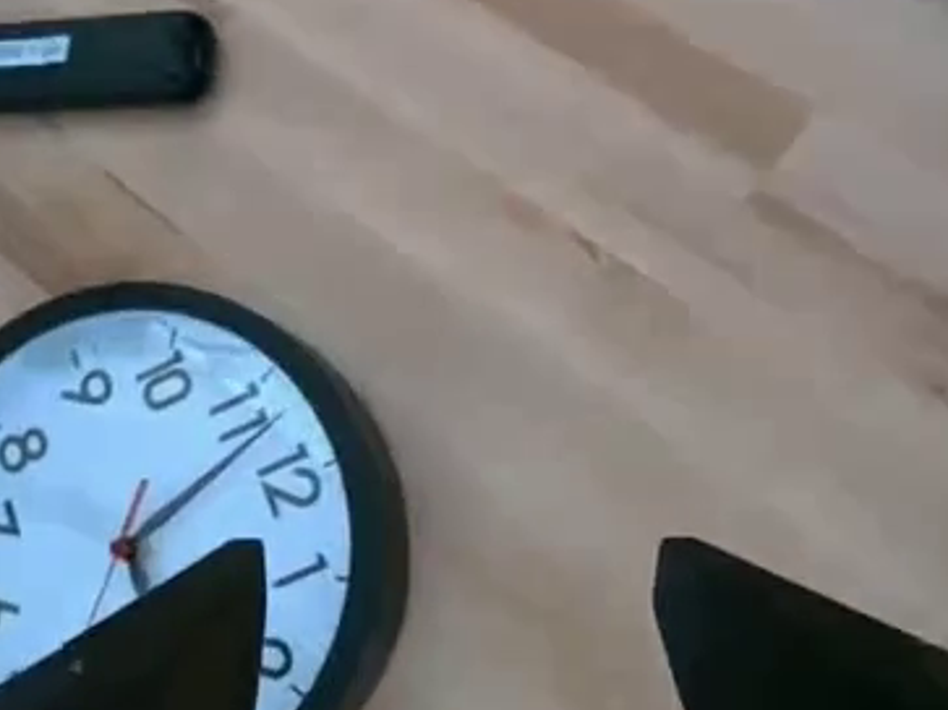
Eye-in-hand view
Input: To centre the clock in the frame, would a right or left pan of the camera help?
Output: left
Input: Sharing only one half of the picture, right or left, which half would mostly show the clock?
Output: left
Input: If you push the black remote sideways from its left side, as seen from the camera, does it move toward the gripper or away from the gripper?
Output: toward the gripper
